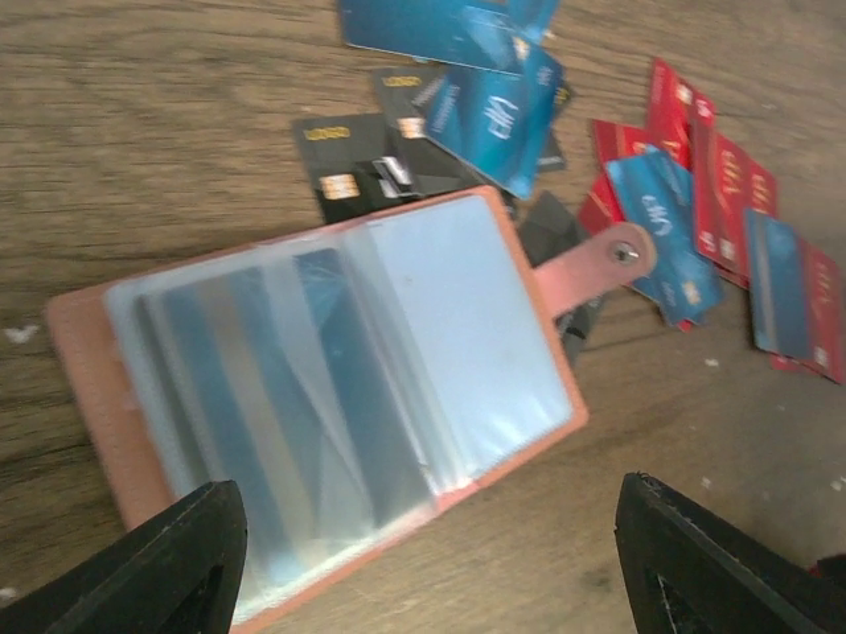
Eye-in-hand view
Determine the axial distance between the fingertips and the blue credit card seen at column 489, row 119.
about 16.5 cm

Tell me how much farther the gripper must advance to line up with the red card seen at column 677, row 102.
about 25.0 cm

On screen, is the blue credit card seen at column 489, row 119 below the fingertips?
no

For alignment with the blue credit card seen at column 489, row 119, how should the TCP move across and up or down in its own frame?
right: 2.6 cm / up: 5.7 cm

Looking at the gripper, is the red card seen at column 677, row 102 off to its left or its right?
right

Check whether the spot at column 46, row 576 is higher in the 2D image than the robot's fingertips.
no

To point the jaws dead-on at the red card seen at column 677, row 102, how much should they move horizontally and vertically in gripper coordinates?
right: 14.3 cm / up: 6.2 cm

